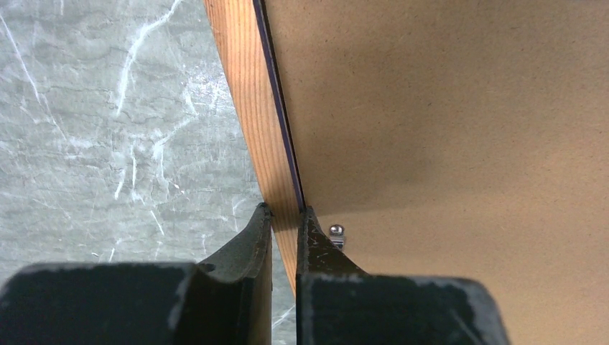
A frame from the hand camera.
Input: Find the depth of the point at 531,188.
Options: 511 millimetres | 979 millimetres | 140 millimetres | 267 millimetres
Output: 140 millimetres
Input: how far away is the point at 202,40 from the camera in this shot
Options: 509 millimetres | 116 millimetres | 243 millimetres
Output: 116 millimetres
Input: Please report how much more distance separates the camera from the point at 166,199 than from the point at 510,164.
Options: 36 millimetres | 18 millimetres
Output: 36 millimetres
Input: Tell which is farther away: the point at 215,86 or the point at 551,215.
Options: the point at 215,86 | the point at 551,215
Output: the point at 551,215
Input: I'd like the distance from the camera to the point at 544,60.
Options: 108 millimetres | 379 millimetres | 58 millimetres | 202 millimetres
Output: 108 millimetres
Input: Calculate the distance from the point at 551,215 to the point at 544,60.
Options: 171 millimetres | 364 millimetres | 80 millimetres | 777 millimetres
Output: 80 millimetres
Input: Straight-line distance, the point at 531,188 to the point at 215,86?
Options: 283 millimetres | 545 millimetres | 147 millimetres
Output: 147 millimetres
